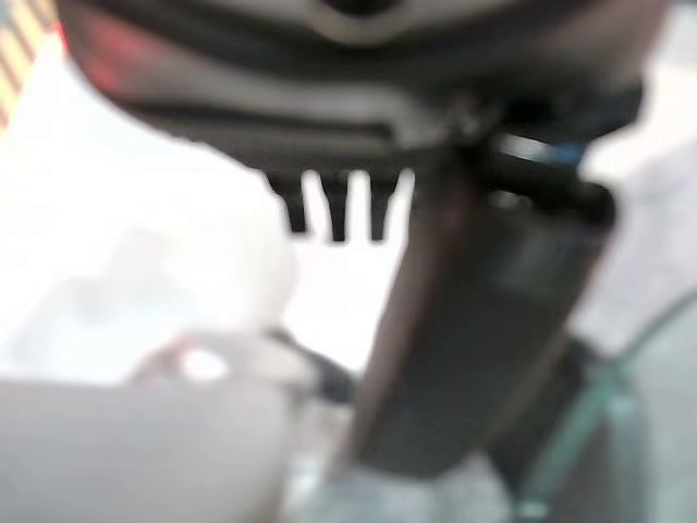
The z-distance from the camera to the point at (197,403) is 16.6cm.
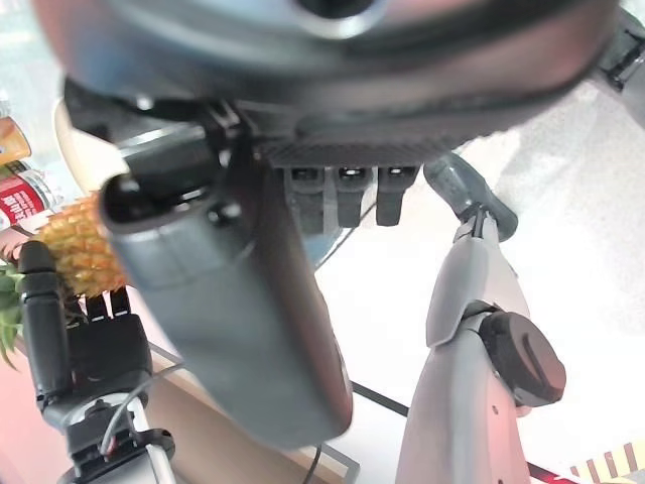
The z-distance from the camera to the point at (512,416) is 22.4cm.
